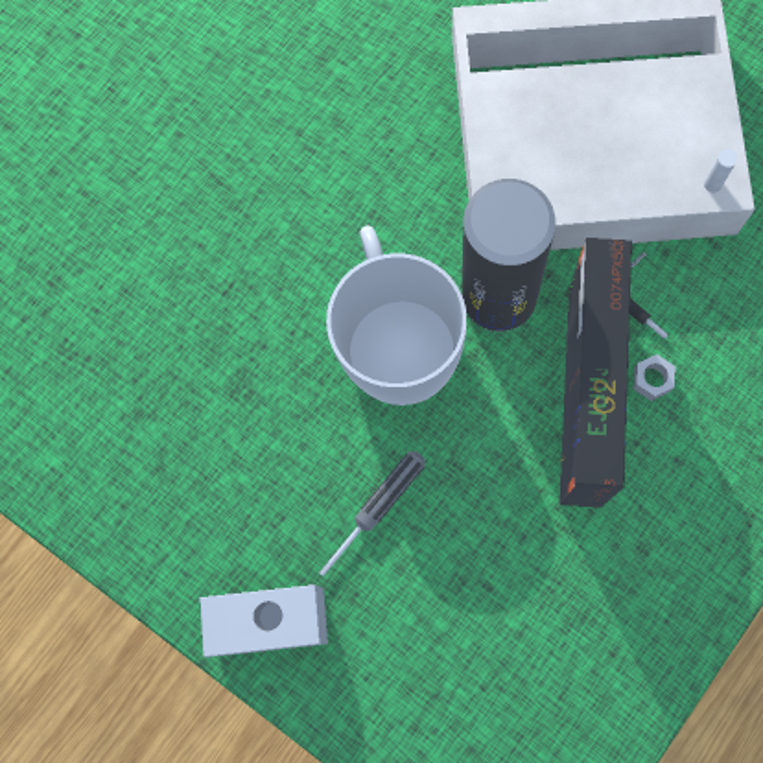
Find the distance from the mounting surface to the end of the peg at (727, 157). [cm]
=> 3.7
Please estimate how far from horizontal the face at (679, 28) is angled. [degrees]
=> 90
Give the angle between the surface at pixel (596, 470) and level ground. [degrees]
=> 0
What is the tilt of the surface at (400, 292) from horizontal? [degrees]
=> 82
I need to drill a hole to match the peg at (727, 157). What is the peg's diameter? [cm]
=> 1.2
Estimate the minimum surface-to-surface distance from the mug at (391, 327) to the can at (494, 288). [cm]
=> 0.9
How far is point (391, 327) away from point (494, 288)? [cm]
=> 10.7
